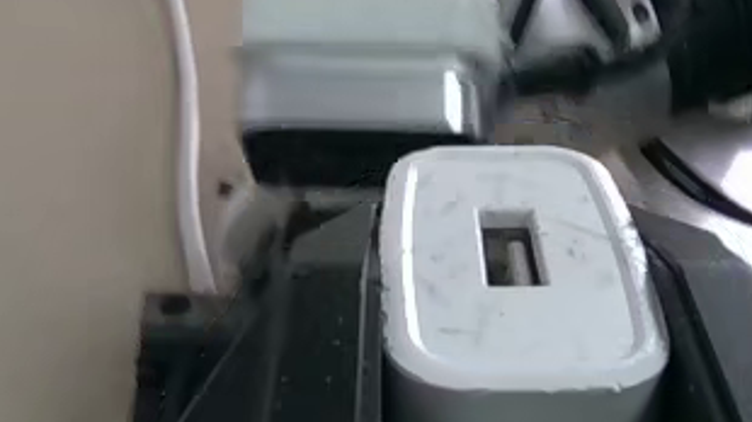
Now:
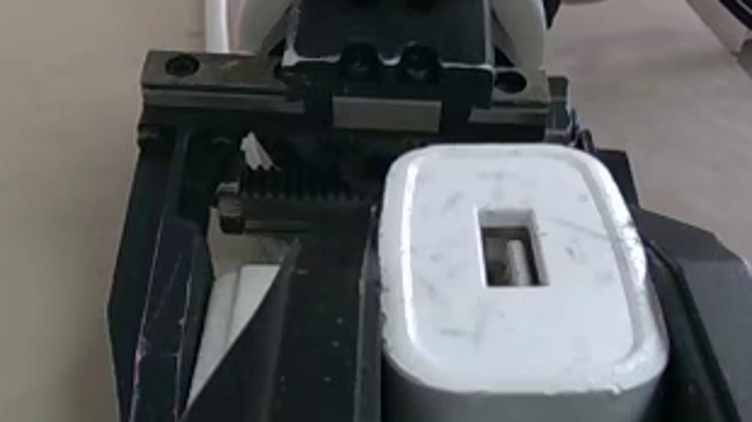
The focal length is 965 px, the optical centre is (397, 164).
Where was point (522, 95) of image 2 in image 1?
hidden
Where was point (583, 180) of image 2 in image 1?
on the gripper
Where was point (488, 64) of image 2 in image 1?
hidden
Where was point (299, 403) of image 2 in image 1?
on the gripper
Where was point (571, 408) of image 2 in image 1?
on the gripper
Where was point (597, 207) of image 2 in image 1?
on the gripper
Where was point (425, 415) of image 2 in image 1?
on the gripper
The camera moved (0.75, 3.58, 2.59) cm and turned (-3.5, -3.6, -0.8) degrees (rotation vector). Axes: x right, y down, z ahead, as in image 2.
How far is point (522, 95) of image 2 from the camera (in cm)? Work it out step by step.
Same point in image 1: hidden, so can't triangulate
Depth by eye ≈ 17.5 cm
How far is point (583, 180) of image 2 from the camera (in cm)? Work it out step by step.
Same point in image 1: it moves with the camera, so can't triangulate
Depth by eye ≈ 9.3 cm
